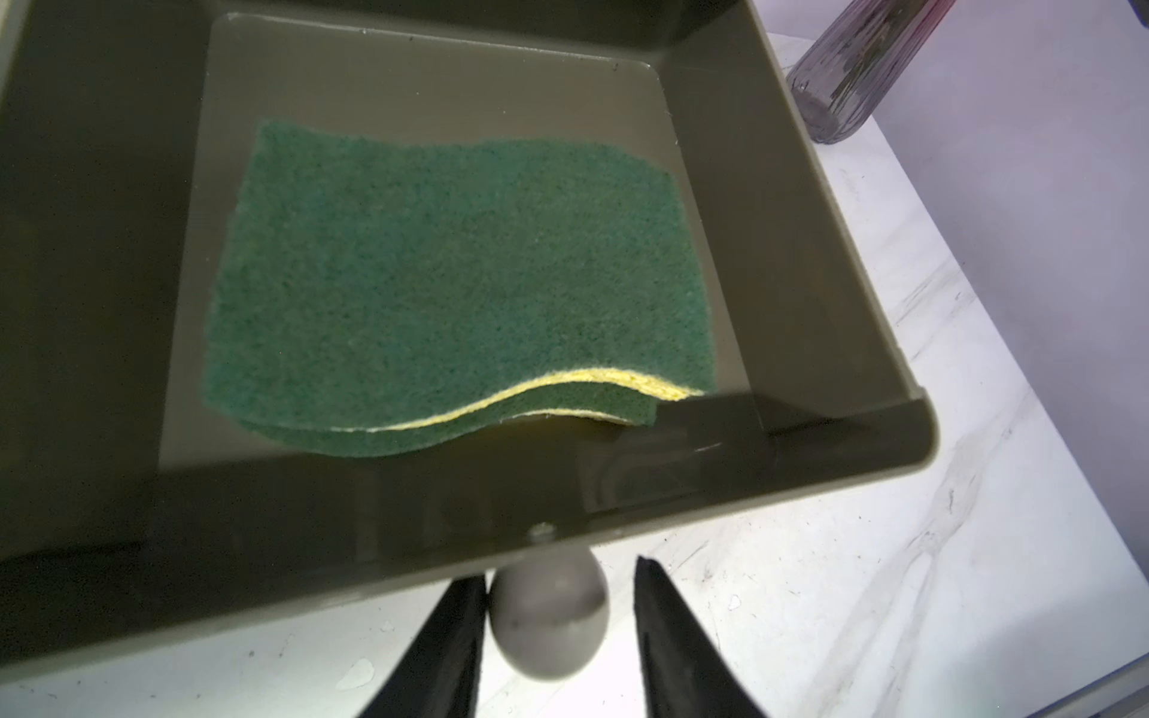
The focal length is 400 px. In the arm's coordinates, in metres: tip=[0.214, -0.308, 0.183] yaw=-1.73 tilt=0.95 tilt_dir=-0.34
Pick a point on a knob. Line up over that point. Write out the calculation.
Knob: pixel (551, 615)
Going straight down, the gripper lands at: (565, 581)
Error right in the picture: about -0.006 m
Error up in the picture: about -0.005 m
Picture right, in the arm's axes = (cos(yaw), sin(yaw)) = (cos(-1.73), sin(-1.73)) = (-0.159, -0.987)
Picture up, in the arm's axes = (-sin(yaw), cos(yaw)) = (0.987, -0.159)
Move = error right * picture right + error up * picture up = -0.006 * (-0.159, -0.987) + (-0.005) * (0.987, -0.159) = (-0.004, 0.007) m
Goal = tip + move = (0.214, -0.308) + (-0.004, 0.007) = (0.210, -0.301) m
Length of the move = sqrt((-0.004)^2 + 0.007^2) = 0.008 m
Lined up to begin with (within 0.02 m)? 0.008 < 0.02, so yes
